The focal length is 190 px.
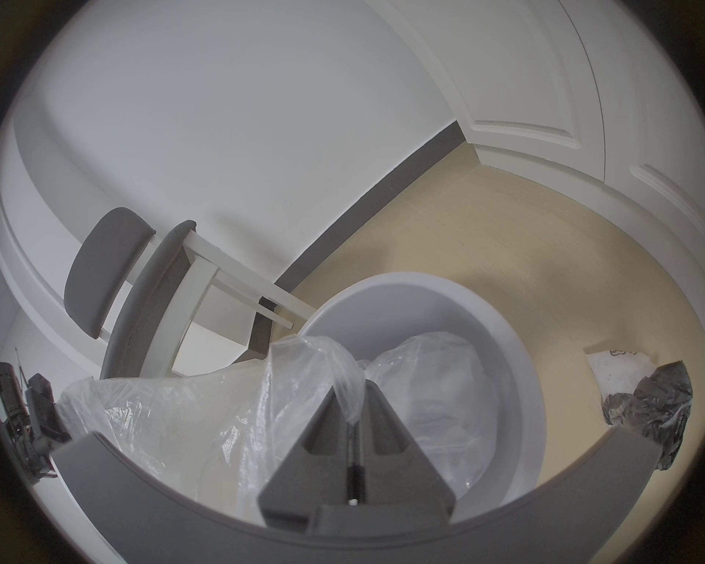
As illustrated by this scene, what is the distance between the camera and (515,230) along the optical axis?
12.38 inches

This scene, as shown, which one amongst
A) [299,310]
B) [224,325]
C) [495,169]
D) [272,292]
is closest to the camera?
[272,292]

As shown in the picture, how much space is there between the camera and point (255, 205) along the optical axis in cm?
63.4

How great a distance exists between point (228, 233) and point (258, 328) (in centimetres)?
43.2

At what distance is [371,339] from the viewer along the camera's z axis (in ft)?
0.723

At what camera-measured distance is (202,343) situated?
63.7 centimetres

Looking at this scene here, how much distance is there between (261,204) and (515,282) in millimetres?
784

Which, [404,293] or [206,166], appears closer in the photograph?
[404,293]

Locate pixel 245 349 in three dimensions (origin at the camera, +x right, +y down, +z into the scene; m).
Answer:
(-0.441, 0.275, 0.695)

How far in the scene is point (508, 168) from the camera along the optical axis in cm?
37.2

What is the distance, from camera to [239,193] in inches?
23.28

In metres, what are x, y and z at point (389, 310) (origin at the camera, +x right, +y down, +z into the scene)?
(0.036, 0.027, 0.183)

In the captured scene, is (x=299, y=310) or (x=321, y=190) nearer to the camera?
(x=299, y=310)

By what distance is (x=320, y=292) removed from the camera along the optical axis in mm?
711

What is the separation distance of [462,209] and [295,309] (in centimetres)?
48.3

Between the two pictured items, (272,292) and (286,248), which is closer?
(272,292)

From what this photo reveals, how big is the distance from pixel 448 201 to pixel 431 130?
1.115 ft

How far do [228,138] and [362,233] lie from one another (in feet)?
1.981

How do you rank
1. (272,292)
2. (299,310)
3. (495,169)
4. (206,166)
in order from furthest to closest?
(206,166), (495,169), (299,310), (272,292)

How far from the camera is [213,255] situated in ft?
0.836

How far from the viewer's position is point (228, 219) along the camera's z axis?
2.096ft

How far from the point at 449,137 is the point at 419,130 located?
0.441 ft

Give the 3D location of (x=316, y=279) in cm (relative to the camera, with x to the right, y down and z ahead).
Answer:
(-15.0, -1.2, 79.0)
